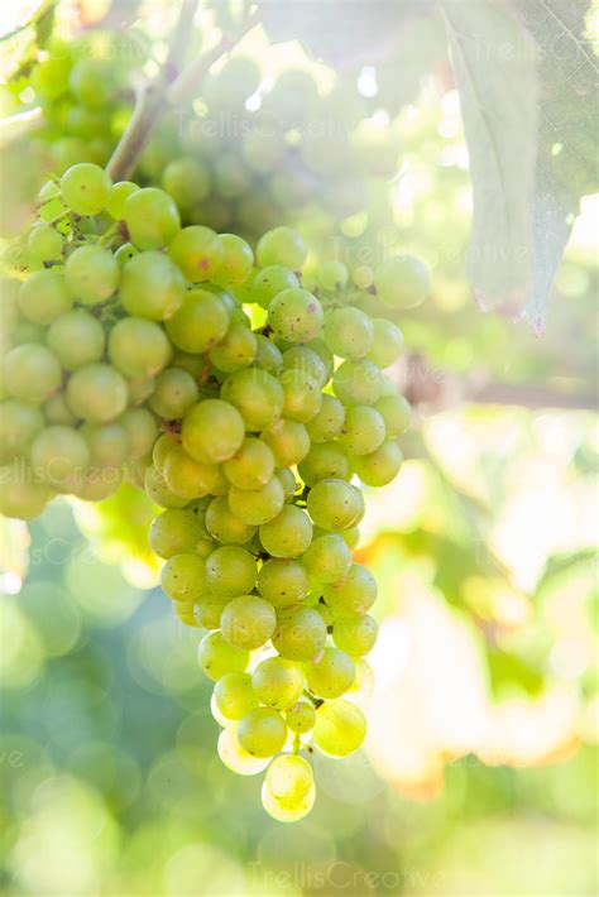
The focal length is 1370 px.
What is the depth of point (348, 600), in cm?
33.8
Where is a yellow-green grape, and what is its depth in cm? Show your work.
Pixel: (212, 431)
Edge pixels: (193, 457), (231, 404)
Span in the image = √((231 − 193)² + (457 − 404)²) = 65 px
Physical span ≈ 1.4 cm
Depth = focal length × physical span / span in the image = 1370 × 1.4 / 65 = 29.5 cm
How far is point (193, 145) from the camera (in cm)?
40.1
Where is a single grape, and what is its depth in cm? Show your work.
Pixel: (248, 622)
Edge pixels: (223, 633), (273, 609)
Span in the image = √((273 − 223)² + (633 − 609)²) = 55 px
Physical span ≈ 1.3 cm
Depth = focal length × physical span / span in the image = 1370 × 1.3 / 55 = 32.4 cm
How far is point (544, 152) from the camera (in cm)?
37.8
